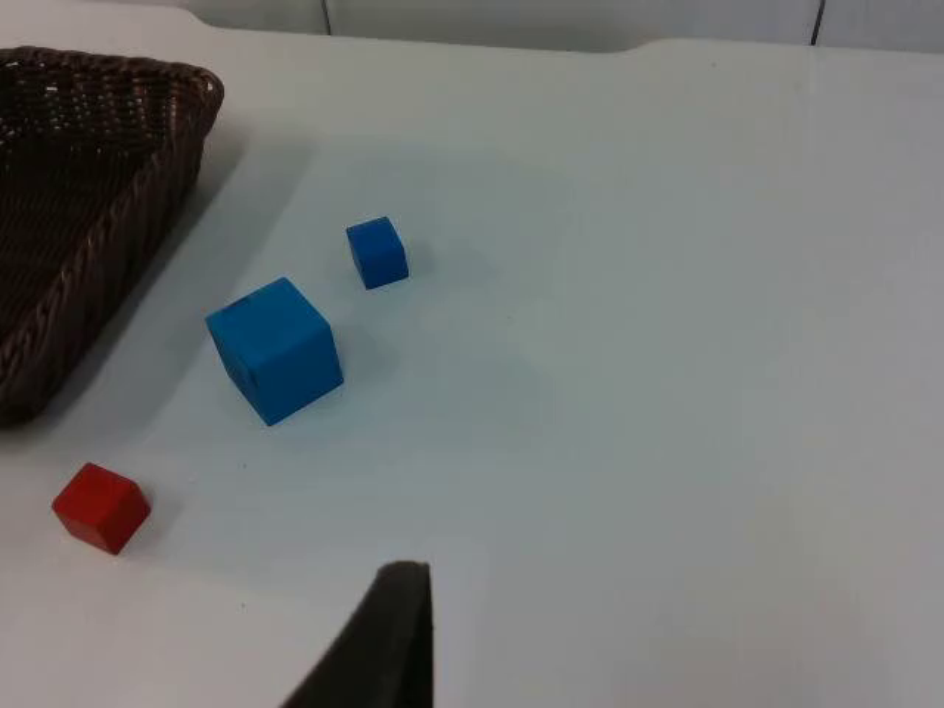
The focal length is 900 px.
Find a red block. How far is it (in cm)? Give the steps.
Position in the image: (99, 506)
Opposite edges: (69, 482), (134, 532)
Apparent size = sqrt((134 - 69)^2 + (532 - 482)^2) = 82 px
Physical size: about 4.0 cm
Distance = focal length * physical size / apparent size = 900 * 4.0 / 82 = 43.9 cm
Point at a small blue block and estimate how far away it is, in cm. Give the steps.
Position in the image: (376, 254)
Opposite edges: (369, 221), (388, 283)
Apparent size = sqrt((388 - 369)^2 + (283 - 221)^2) = 65 px
Physical size: about 4.0 cm
Distance = focal length * physical size / apparent size = 900 * 4.0 / 65 = 55.4 cm
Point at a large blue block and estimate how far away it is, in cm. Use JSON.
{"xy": [273, 350], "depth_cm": 46.1}
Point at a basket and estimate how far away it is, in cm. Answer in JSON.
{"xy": [149, 192], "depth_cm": 53.2}
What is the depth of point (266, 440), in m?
0.488
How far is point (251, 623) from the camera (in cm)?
42.0
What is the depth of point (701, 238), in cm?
57.4
